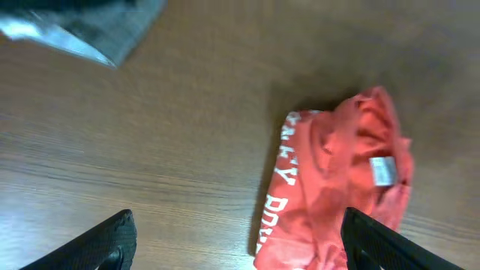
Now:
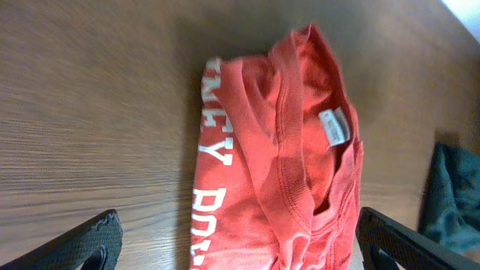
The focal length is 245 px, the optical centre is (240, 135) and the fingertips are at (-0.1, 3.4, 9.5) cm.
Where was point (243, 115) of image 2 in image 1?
[305, 156]
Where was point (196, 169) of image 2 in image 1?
[270, 182]
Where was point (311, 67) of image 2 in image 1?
[373, 121]
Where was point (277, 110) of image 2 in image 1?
[331, 155]
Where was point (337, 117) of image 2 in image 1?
[387, 163]
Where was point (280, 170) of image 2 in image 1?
[327, 196]
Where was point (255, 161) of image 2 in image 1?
[309, 187]
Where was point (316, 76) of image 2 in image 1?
[376, 128]
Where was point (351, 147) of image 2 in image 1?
[395, 189]
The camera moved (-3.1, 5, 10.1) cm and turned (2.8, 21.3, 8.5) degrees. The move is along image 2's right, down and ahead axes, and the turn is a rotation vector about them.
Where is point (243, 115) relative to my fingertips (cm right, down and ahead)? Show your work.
Same point in image 1: (305, 156)
Lens distortion: small
Corrected for the turn = (305, 156) rotated by (-2.8, -21.3, -8.5) degrees = (216, 164)
Parallax in y = 164 − 115 = 49 px
Pixels from centre = 164 − 135 = 29 px
Depth = (focal length × move down − pixels from centre × move ahead) ÷ parallax = (245 × 5 − 29 × 10.1) ÷ 49 = (1225 − 292.9) ÷ 49 = 932.1 ÷ 49 = 19.0 cm
Right of the camera = (x − centre x) × depth ÷ focal length = (243 − 240) × 19.0 ÷ 245 = 0.2 cm
Down from the camera = (y − centre y) × depth ÷ focal length = (115 − 135) × 19.0 ÷ 245 = -1.6 cm
Offset = (right, down, depth) − fingertips = (0.2, -1.6, 19.0) − (-0.1, 3.4, 9.5) = (0.3, -5.0, 9.5) cm
Between the fingers? no
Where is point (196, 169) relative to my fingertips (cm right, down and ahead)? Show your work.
Same point in image 1: (270, 182)
Lens distortion: small
Corrected for the turn = (270, 182) rotated by (-2.8, -21.3, -8.5) degrees = (186, 197)
Parallax in y = 197 − 169 = 28 px
Pixels from centre = 197 − 135 = 62 px
Depth = (focal length × move down − pixels from centre × move ahead) ÷ parallax = (245 × 5 − 62 × 10.1) ÷ 28 = (1225 − 626.2) ÷ 28 = 598.8 ÷ 28 = 21.4 cm
Right of the camera = (x − centre x) × depth ÷ focal length = (196 − 240) × 21.4 ÷ 245 = -3.8 cm
Down from the camera = (y − centre y) × depth ÷ focal length = (169 − 135) × 21.4 ÷ 245 = 3.0 cm
Offset = (right, down, depth) − fingertips = (-3.8, 3.0, 21.4) − (-0.1, 3.4, 9.5) = (-3.7, -0.4, 11.9) cm
Between the fingers? no
